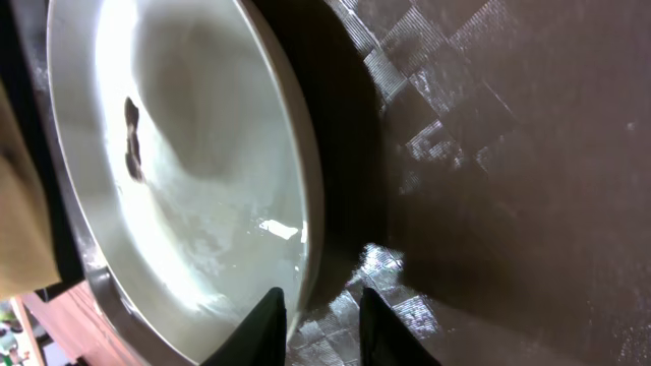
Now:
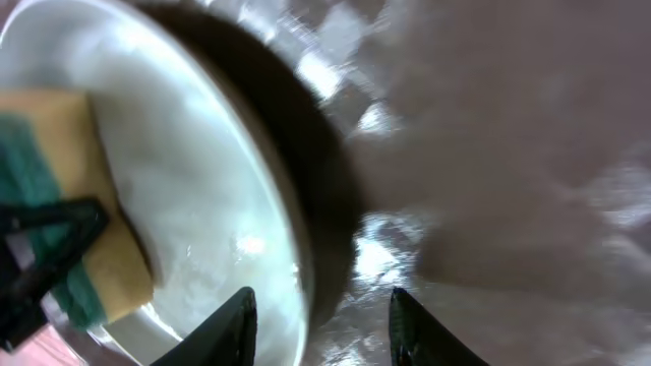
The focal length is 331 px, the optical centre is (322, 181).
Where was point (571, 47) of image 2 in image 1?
out of view
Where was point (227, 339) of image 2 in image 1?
on the gripper
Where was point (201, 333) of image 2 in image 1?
on the gripper
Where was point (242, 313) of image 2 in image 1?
on the gripper
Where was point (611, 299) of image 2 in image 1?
out of view
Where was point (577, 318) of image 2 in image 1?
out of view
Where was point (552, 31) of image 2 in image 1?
out of view
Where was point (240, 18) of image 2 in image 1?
out of view
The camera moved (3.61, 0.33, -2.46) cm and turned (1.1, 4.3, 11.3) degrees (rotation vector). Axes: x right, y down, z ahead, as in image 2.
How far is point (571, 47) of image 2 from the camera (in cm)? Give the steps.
In image 1: out of view, so can't triangulate
Estimated depth: about 6.8 cm
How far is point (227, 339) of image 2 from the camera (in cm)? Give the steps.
In image 1: it moves with the camera, so can't triangulate
Estimated depth: about 6.8 cm
